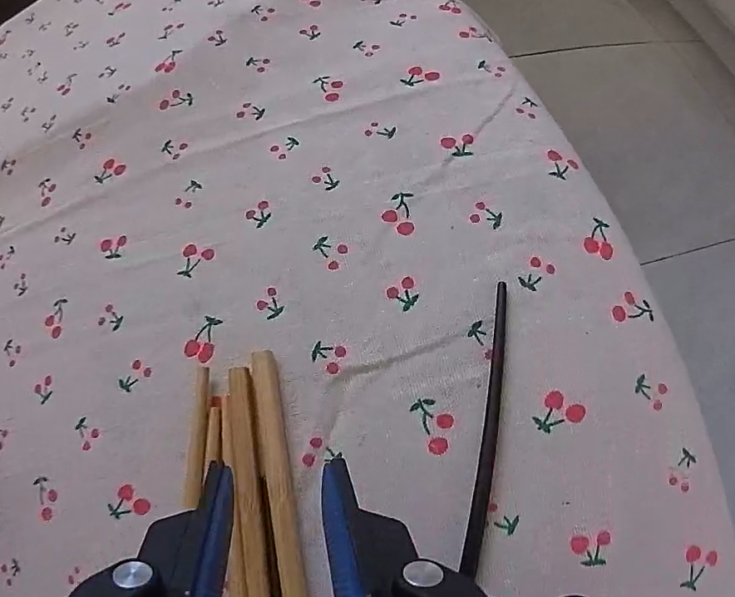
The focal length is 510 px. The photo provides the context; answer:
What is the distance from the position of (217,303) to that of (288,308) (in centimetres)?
2.8

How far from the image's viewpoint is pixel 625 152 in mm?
495

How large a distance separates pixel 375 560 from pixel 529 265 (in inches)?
4.81

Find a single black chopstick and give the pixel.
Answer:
(489, 435)

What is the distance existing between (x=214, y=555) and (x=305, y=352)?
0.10 m

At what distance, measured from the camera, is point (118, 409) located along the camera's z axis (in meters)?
0.17

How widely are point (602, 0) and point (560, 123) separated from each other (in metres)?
0.29

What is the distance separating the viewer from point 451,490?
14.9 cm

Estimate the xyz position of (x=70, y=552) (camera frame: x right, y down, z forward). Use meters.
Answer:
(-0.109, 0.095, 0.151)

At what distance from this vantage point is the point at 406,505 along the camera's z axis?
0.15m

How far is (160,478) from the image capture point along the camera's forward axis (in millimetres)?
159

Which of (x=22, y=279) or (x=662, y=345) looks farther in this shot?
(x=22, y=279)

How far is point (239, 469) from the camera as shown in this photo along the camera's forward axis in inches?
6.08

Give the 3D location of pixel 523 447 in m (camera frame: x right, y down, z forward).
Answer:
(0.050, 0.045, 0.151)

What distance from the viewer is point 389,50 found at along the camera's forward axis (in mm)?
226

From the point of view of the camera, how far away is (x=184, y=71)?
0.750 ft

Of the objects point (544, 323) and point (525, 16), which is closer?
point (544, 323)

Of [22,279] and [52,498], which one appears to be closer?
[52,498]
